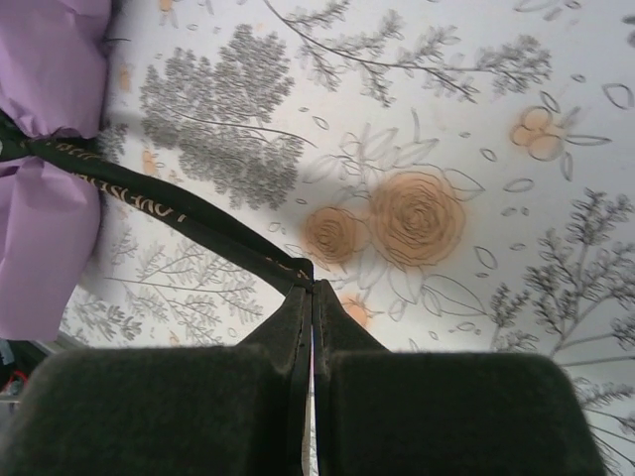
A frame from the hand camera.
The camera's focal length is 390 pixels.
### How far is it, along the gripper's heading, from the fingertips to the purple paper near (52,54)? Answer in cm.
About 14.7 cm.

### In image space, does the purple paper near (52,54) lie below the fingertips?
No.

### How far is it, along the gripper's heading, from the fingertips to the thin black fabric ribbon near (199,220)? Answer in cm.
About 3.1 cm.

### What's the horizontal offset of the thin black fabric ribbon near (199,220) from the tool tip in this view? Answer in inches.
2.0 in left.

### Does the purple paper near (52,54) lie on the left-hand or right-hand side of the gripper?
Left.

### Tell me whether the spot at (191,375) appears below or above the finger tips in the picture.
Below.

